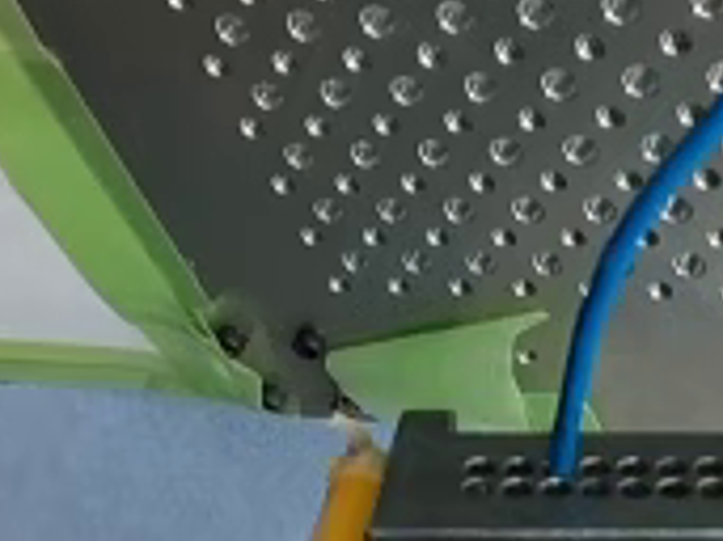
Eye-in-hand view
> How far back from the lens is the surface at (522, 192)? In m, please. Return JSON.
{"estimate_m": 0.330}
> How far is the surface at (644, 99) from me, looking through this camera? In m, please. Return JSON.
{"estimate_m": 0.292}
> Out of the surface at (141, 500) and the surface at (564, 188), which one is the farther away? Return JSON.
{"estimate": "surface at (141, 500)"}
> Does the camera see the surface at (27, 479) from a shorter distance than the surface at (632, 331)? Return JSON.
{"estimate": false}
